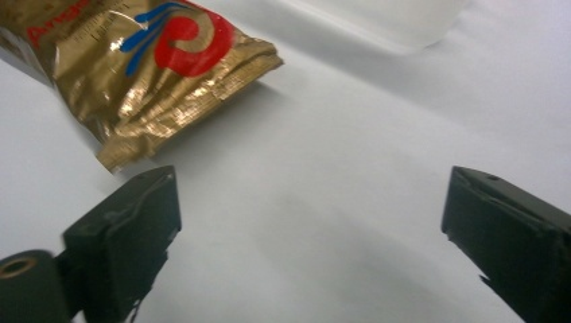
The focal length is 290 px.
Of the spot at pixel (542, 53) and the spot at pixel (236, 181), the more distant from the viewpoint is the spot at pixel (542, 53).
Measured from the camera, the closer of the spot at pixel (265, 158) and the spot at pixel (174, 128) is the spot at pixel (174, 128).
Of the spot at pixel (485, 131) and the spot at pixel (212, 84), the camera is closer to the spot at pixel (212, 84).
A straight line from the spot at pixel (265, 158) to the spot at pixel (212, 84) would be 2 in long.
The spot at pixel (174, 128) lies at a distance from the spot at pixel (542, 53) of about 9 in.
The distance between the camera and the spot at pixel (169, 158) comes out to 6 in.
